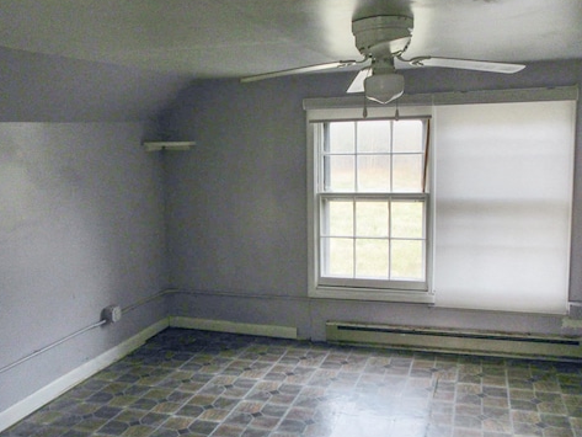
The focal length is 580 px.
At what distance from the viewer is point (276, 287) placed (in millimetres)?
5117

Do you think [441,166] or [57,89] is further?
[441,166]

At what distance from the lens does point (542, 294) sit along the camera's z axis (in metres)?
4.44

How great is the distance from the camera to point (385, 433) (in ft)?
11.3

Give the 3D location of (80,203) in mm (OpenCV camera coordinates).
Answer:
(-1544, -108, 4227)

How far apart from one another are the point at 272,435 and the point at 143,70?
8.41ft

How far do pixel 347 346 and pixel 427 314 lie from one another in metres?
0.72

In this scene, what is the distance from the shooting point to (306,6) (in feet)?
7.59

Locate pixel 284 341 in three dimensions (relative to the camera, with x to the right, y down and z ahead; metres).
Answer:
(-0.05, 1.08, 5.05)

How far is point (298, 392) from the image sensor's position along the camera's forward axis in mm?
4025

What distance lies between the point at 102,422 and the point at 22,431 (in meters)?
0.47

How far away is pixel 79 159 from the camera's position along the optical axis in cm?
420

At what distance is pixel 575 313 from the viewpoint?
4388 millimetres

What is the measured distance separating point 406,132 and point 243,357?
2266 millimetres

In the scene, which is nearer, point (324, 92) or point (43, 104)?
point (43, 104)

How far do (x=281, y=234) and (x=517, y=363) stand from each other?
2.15m

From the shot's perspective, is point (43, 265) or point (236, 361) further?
point (236, 361)

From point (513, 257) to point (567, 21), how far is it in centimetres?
214

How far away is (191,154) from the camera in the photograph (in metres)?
5.22

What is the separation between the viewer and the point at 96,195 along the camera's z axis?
173 inches

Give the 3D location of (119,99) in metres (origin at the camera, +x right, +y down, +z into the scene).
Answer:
(-1.26, -0.88, 4.23)
